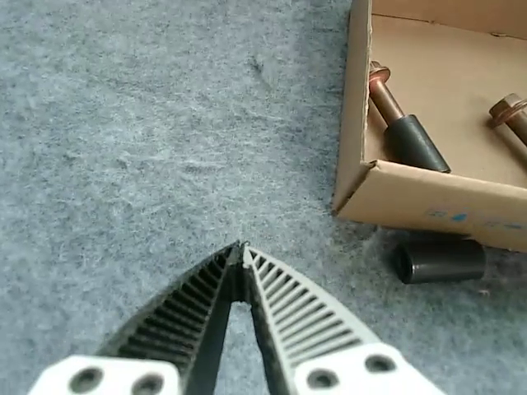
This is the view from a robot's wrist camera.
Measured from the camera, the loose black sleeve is 6.3 inches away.
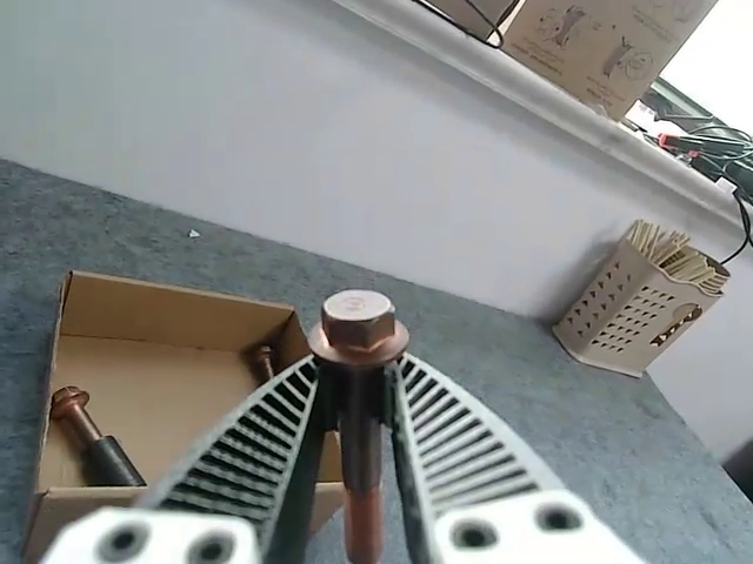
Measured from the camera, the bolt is 4.2 inches away.
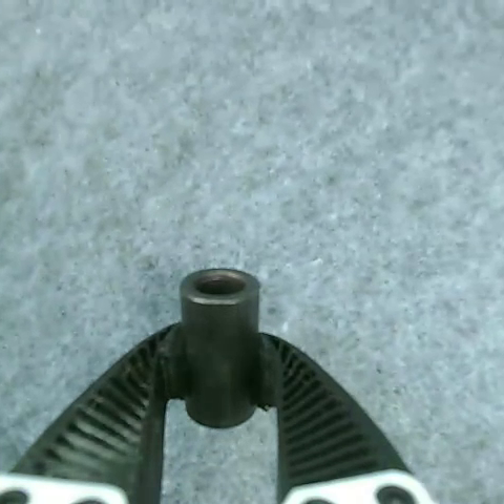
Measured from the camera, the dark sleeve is 4.1 inches away.
